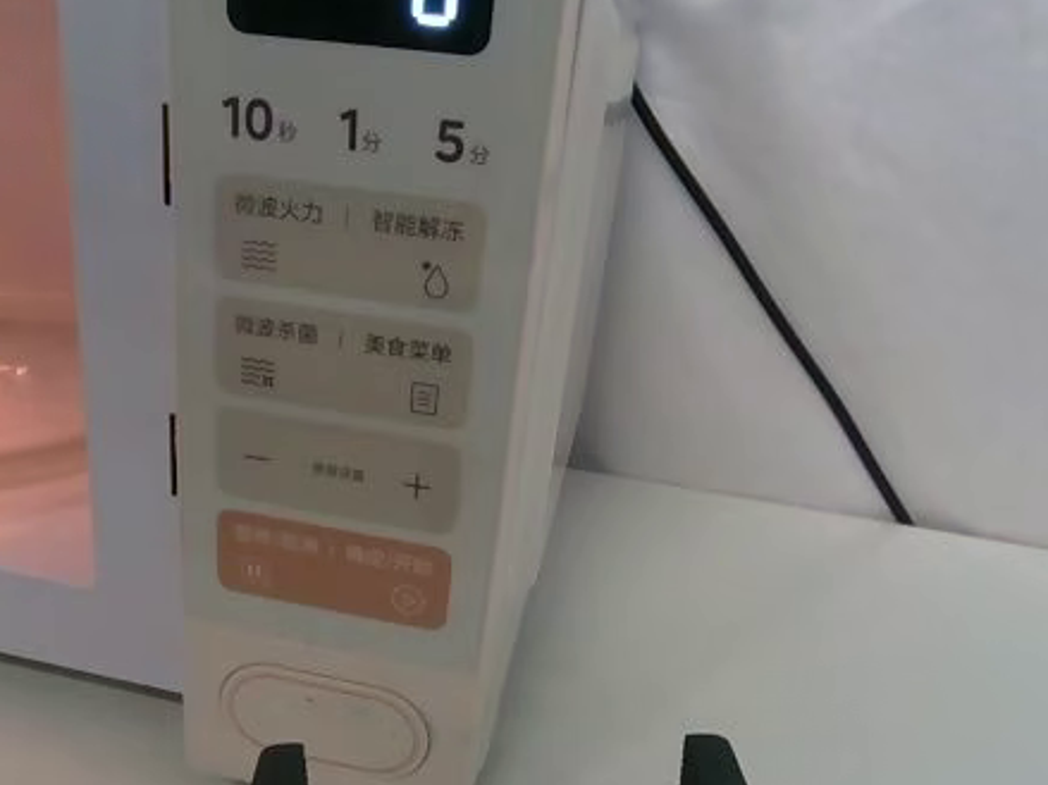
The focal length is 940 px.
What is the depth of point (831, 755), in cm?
31.3
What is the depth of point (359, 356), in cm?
20.3
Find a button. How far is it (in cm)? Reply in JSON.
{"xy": [359, 726], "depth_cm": 24.2}
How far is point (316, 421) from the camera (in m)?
0.211
